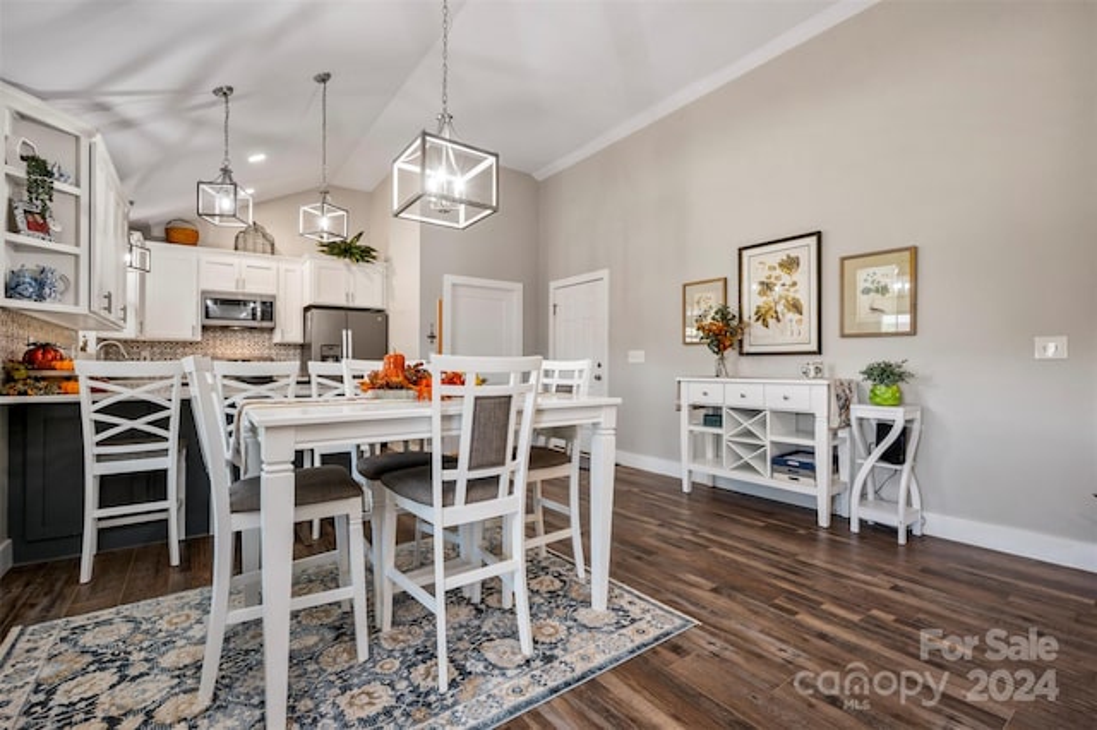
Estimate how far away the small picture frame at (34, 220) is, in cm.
260.7
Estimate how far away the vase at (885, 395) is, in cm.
302.9
